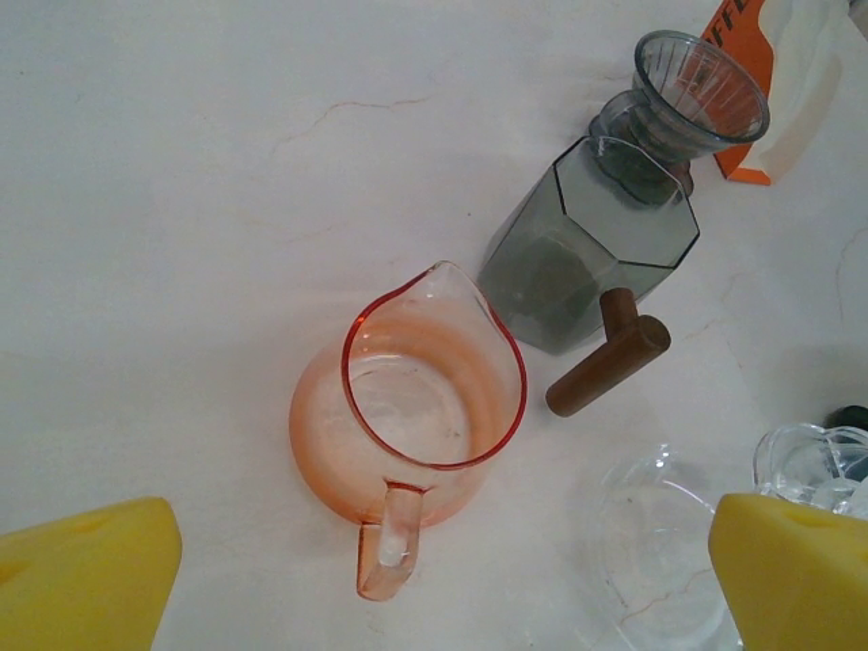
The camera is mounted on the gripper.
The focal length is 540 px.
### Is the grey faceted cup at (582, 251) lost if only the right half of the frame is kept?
No.

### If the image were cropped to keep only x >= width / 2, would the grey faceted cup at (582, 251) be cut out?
No.

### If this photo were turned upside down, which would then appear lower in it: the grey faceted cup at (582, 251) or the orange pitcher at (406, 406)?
The grey faceted cup.

